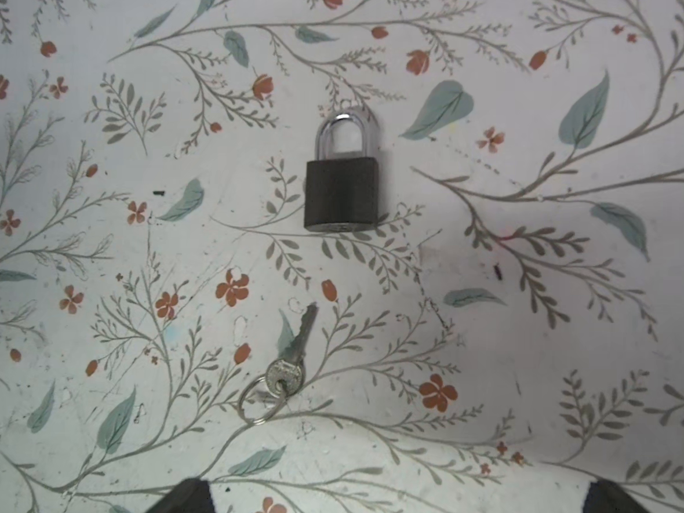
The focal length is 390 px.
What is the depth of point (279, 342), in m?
0.175
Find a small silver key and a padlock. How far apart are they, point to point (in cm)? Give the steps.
Small silver key: at (285, 373), depth ≈ 16.7 cm
Padlock: at (339, 209), depth ≈ 16.5 cm
Gap across the image ≈ 7.0 cm
Depth gap = 16.7 − 16.5 = 0.2 cm
Total distance = √(gap across the image² + depth gap²) = √(7.0² + 0.2²) = 7.0 cm
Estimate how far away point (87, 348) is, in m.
0.195
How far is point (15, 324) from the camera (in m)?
0.206
